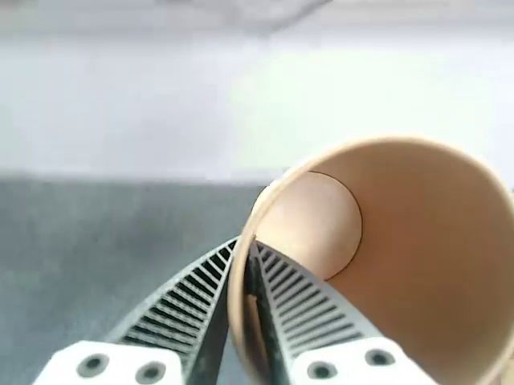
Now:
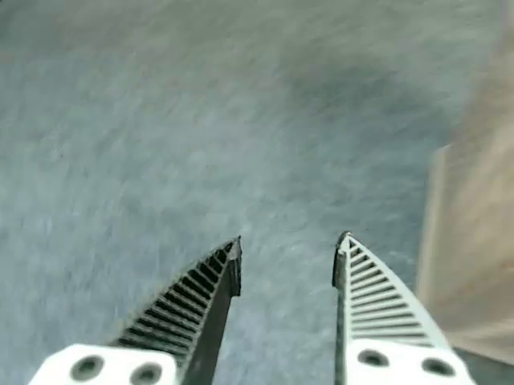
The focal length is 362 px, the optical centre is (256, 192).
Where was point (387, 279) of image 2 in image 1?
on the gripper
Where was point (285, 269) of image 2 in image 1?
out of view
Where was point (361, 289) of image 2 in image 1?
on the gripper
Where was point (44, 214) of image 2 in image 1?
out of view
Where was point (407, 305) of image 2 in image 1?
on the gripper
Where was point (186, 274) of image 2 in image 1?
on the gripper
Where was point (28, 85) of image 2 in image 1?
out of view
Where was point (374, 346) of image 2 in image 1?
on the gripper
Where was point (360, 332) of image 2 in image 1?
on the gripper
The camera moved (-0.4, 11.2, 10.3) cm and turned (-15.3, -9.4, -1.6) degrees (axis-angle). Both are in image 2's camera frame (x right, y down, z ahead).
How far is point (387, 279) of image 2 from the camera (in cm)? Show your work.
In image 1: it moves with the camera, so can't triangulate
Depth: about 10.2 cm
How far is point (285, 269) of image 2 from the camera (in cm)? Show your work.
In image 1: out of view, so can't triangulate
Depth: about 25.4 cm
